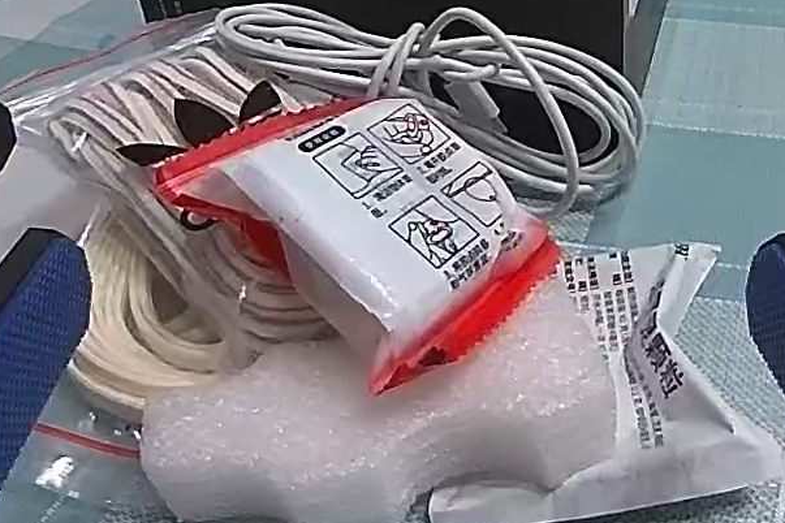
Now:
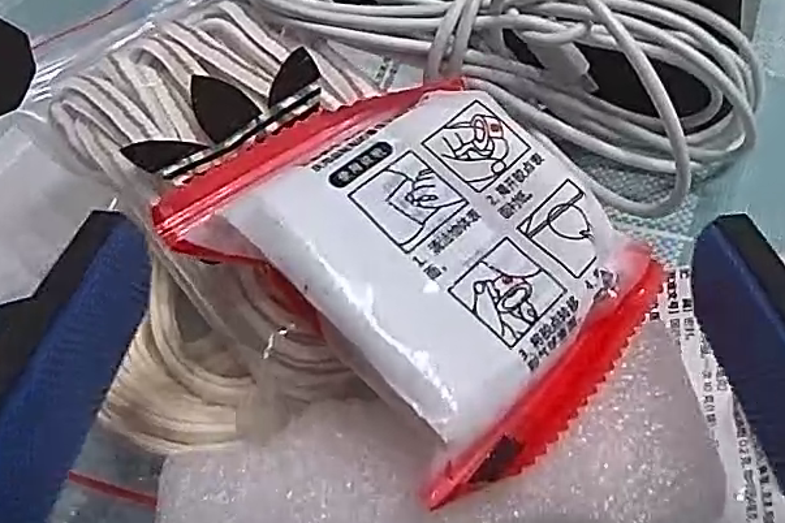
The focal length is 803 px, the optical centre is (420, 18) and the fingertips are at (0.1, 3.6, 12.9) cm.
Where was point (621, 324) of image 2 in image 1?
[526, 277]
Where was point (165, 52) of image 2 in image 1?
[151, 82]
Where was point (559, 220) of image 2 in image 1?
[473, 187]
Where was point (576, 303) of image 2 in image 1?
[487, 244]
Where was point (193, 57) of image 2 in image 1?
[174, 86]
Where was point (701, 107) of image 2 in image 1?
[593, 143]
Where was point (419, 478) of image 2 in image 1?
[366, 378]
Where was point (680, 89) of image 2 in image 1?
[576, 122]
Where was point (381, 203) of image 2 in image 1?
[337, 165]
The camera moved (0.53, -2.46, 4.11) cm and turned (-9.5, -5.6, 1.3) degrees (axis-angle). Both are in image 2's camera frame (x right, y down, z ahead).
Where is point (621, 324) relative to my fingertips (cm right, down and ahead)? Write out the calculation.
Same point in image 1: (526, 277)
Lens distortion: large, but it mostly cancels out here
Corrected for the turn = (526, 277) rotated by (9.5, 5.6, -1.3) degrees = (606, 136)
Disparity in y = 136 - 324 = -188 px
Pixels from centre = 136 - 18 = 118 px
Depth = (focal length * move down - pixels from centre * move ahead) / disparity = (803 * (-2.46) - 118 * 4.11) / (-188) = (-1975.38 - 484.98) / (-188) = -2460.36 / (-188) = 13.1 cm
Right of the camera ~ 3.5 cm
Down from the camera ~ 5.4 cm
From the fingertips = (right, down, depth) - fingertips = (3.5, 5.4, 13.1) - (0.1, 3.6, 12.9) = (3.4, 1.8, 0.2) cm
Between the fingers? maybe
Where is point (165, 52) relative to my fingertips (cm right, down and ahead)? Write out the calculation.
Same point in image 1: (151, 82)
Lens distortion: small
Corrected for the turn = (151, 82) rotated by (9.5, 5.6, -1.3) degrees = (236, -46)
Disparity in y = -46 - 52 = -98 px
Pixels from centre = -46 - 18 = -64 px
Depth = (focal length * move down - pixels from centre * move ahead) / disparity = (803 * (-2.46) - (-64) * 4.11) / (-98) = (-1975.38 - (-263.04)) / (-98) = -1712.34 / (-98) = 17.5 cm
Right of the camera ~ -5.8 cm
Down from the camera ~ 0.8 cm
From the fingertips = (right, down, depth) - fingertips = (-5.8, 0.8, 17.5) - (0.1, 3.6, 12.9) = (-5.9, -2.8, 4.6) cm
Between the fingers? no
